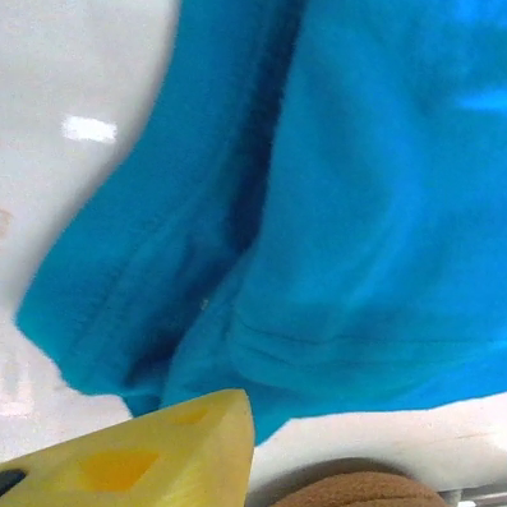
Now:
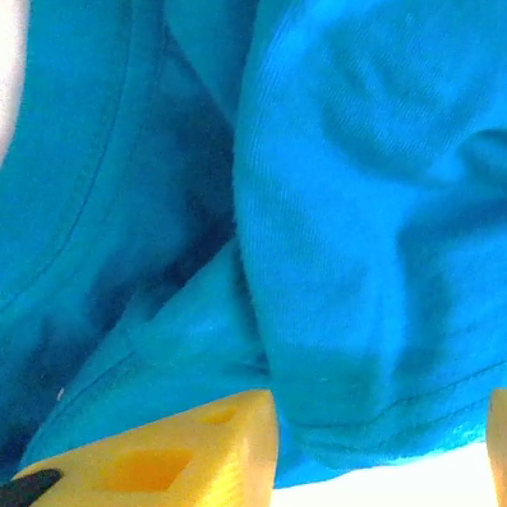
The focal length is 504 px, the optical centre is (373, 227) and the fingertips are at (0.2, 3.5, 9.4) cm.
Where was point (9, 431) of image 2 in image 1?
[160, 336]
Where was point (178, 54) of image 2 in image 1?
out of view
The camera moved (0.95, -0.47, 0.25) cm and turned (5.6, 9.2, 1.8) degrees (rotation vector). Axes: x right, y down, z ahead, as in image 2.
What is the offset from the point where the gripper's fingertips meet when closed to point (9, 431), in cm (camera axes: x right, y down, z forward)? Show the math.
Same point in image 1: (160, 336)
Lens distortion: small
With the camera's turn undone = (160, 336) rotated by (-5.6, -9.2, -1.8) degrees = (54, 410)
Disparity in x = 54 - 9 = 45 px
Pixels from centre = 54 - 373 = -319 px
Depth = (focal length * move right - pixels from centre * move ahead) / disparity = (504 * 0.95 - (-319) * 0.25) / 45 = (478.8 - (-79.75)) / 45 = 558.55 / 45 = 12.4 cm
Right of the camera ~ -9.1 cm
Down from the camera ~ 5.1 cm
From the fingertips = (right, down, depth) - fingertips = (-9.1, 5.1, 12.4) - (0.2, 3.5, 9.4) = (-9.3, 1.6, 3.0) cm
Would closing now pinch that exact spot? no
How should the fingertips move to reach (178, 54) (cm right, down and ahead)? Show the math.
Same point in image 1: out of view, so can't triangulate
Estimated depth ~ 9.6 cm
Right of the camera = (x - centre x) * depth / focal length = (178 - 373) * 9.6 / 504 = -3.7 cm
Down from the camera = (y - centre y) * depth / focal length = (54 - 227) * 9.6 / 504 = -3.3 cm
From the fingertips = (right, down, depth) - fingertips = (-3.7, -3.3, 9.6) - (0.2, 3.5, 9.4) = (-3.9, -6.8, 0.2) cm
Would closing now pinch that exact spot? no
